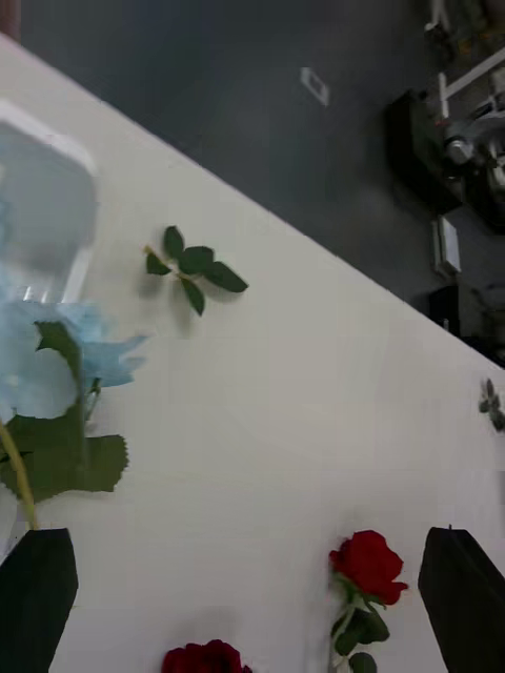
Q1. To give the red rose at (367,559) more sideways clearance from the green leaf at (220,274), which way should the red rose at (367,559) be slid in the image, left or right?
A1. right

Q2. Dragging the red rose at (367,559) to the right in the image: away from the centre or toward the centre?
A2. away from the centre

